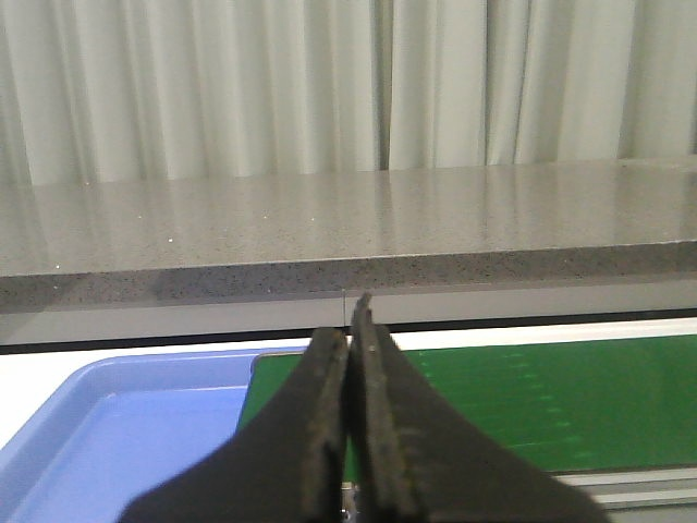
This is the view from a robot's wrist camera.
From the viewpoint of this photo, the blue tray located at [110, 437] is 45.8 centimetres away.
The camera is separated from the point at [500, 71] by 114.1 centimetres.
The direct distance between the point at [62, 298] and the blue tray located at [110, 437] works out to 21.3 centimetres.
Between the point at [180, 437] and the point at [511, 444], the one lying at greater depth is the point at [180, 437].
